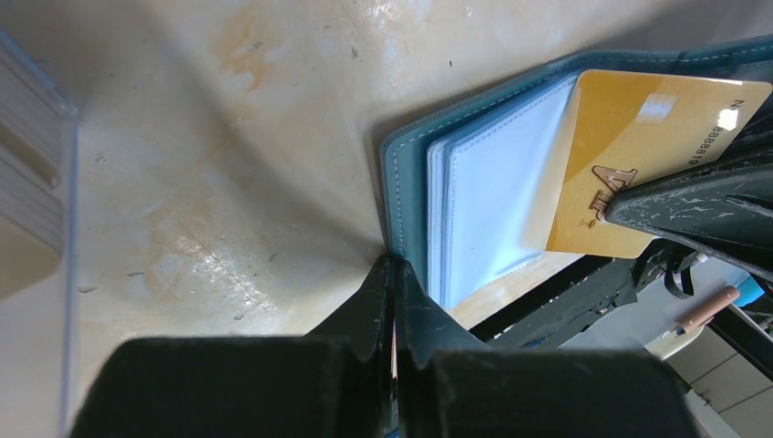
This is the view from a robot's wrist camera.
end effector approach distance the wallet @ (x=468, y=259)	6mm.
the orange-yellow credit card distance from fingertips	103mm.
the wallet @ (x=468, y=259) horizontal offset from tool tip	Right 29mm.
